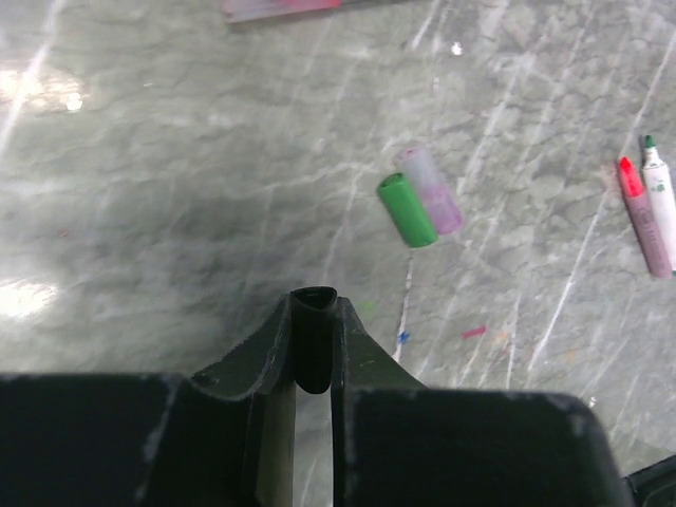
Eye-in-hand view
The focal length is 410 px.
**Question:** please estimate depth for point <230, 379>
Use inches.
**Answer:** 2.9 in

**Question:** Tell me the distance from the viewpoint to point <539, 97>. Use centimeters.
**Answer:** 20.0 cm

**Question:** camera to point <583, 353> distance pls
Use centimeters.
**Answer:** 26.0 cm

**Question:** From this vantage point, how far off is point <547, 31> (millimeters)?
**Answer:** 196 mm

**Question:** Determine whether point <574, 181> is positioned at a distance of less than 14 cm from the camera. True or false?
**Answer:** False

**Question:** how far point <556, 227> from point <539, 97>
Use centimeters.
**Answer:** 6.9 cm

